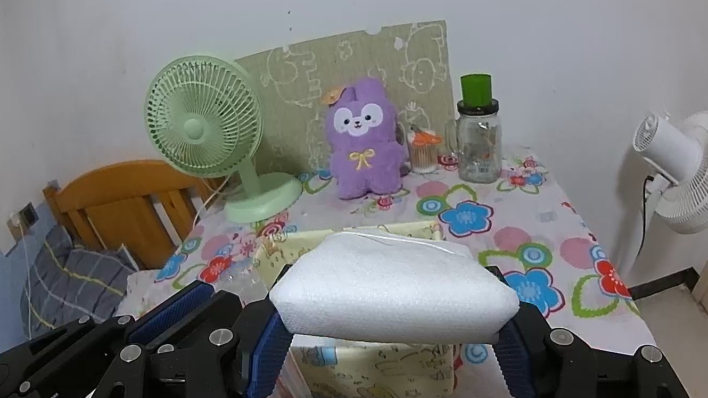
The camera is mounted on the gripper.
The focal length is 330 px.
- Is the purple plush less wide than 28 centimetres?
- Yes.
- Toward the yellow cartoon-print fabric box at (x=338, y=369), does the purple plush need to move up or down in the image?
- Down.
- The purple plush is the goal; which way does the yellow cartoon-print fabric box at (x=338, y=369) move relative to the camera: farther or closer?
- Farther.
